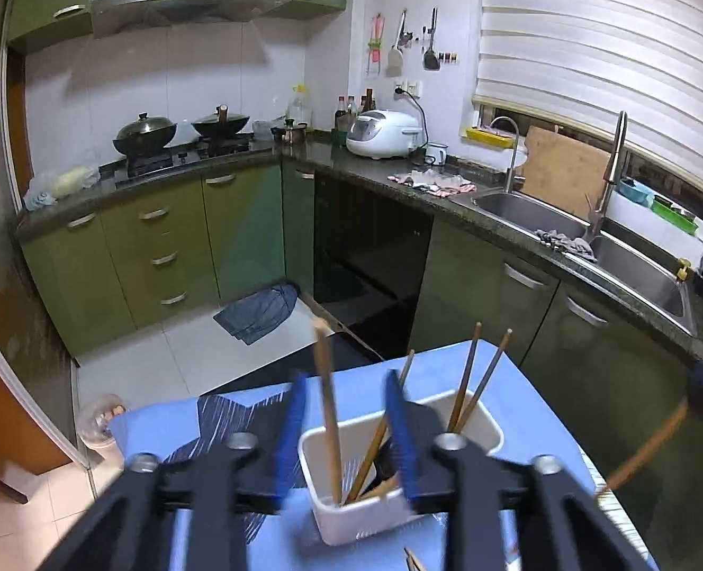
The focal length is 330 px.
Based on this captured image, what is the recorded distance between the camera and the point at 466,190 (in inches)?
39.79

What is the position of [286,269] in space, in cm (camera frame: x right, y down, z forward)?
(-37.2, -9.2, 183.3)

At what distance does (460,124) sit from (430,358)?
1.217 meters

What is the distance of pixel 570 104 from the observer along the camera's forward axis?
92.5 centimetres

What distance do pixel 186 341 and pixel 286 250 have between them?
2.356ft

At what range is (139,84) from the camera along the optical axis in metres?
1.214

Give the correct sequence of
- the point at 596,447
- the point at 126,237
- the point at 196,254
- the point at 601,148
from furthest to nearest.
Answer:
the point at 196,254, the point at 126,237, the point at 601,148, the point at 596,447

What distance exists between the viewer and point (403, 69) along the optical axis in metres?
1.380

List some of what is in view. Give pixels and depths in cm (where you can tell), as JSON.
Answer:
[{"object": "white utensil bin", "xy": [480, 429], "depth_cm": 22.7}, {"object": "chopstick", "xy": [326, 408]}, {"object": "blue tablecloth", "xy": [532, 404], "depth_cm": 41.3}, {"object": "sink", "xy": [612, 260], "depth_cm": 70.6}, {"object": "floor", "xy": [198, 352], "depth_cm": 141.1}]

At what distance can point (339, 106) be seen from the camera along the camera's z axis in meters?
1.646

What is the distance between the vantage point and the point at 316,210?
137.5cm

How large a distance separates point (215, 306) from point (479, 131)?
1582 millimetres

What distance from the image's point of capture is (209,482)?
5.8cm

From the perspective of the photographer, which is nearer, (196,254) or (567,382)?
(567,382)

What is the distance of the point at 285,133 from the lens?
62.51 inches

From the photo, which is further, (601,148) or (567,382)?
(601,148)

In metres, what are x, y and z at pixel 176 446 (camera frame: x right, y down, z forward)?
(-0.219, 0.199, 0.328)

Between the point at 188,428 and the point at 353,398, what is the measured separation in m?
0.226
